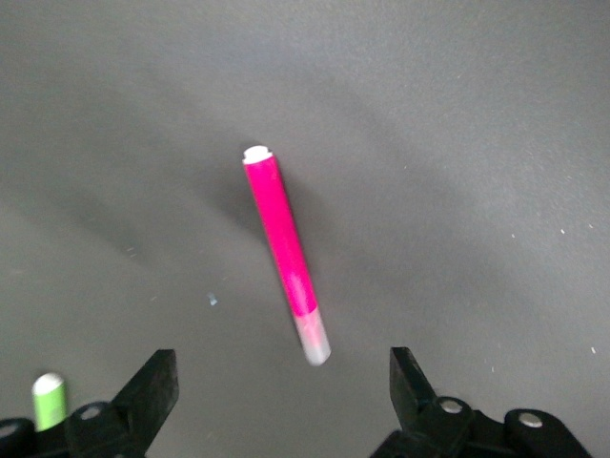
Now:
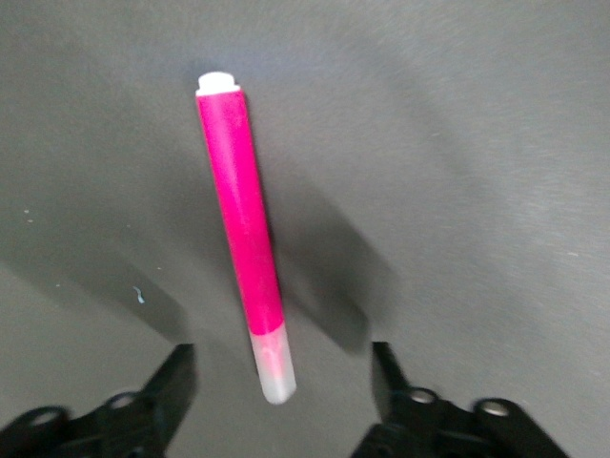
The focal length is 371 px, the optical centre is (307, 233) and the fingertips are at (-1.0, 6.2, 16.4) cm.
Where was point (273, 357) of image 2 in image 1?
[312, 331]
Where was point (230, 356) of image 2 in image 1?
[279, 335]
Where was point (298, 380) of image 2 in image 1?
[333, 346]
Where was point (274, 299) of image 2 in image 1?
[309, 289]
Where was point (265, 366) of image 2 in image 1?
[306, 339]
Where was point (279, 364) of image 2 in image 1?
[317, 336]
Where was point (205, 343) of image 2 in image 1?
[260, 327]
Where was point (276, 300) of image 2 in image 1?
[311, 290]
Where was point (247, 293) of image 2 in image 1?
[289, 288]
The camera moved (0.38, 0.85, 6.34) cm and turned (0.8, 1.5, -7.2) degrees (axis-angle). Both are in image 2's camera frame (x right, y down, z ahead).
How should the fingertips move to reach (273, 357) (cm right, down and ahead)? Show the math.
In image 1: (312, 331)
Lens distortion: small
With the camera's turn undone = (312, 331) rotated by (-0.8, -1.5, 7.2) degrees = (290, 336)
Parallax in y = 336 - 357 = -21 px
Pixels from centre = 336 - 233 = 103 px
Depth = (focal length * move down - pixels from centre * move ahead) / parallax = (371 * 0.85 - 103 * 6.34) / (-21) = (315.35 - 653.02) / (-21) = -337.67 / (-21) = 16.1 cm
Right of the camera = (x - centre x) * depth / focal length = (273 - 307) * 16.1 / 371 = -1.5 cm
Down from the camera = (y - centre y) * depth / focal length = (357 - 233) * 16.1 / 371 = 5.4 cm
From the fingertips = (right, down, depth) - fingertips = (-1.5, 5.4, 16.1) - (-1.0, 6.2, 16.4) = (-0.5, -0.8, -0.3) cm
Between the fingers? yes
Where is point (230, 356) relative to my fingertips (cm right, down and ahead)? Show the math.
In image 1: (279, 335)
Lens distortion: small
With the camera's turn undone = (279, 335) rotated by (-0.8, -1.5, 7.2) degrees = (256, 336)
Parallax in x = 256 - 230 = 26 px
Pixels from centre = 256 - 307 = -51 px
Depth = (focal length * move right - pixels from centre * move ahead) / parallax = (371 * 0.38 - (-51) * 6.34) / 26 = (140.98 - (-323.34)) / 26 = 464.32 / 26 = 17.9 cm
Right of the camera = (x - centre x) * depth / focal length = (230 - 307) * 17.9 / 371 = -3.7 cm
Down from the camera = (y - centre y) * depth / focal length = (356 - 233) * 17.9 / 371 = 5.9 cm
From the fingertips = (right, down, depth) - fingertips = (-3.7, 5.9, 17.9) - (-1.0, 6.2, 16.4) = (-2.7, -0.3, 1.5) cm
Between the fingers? maybe
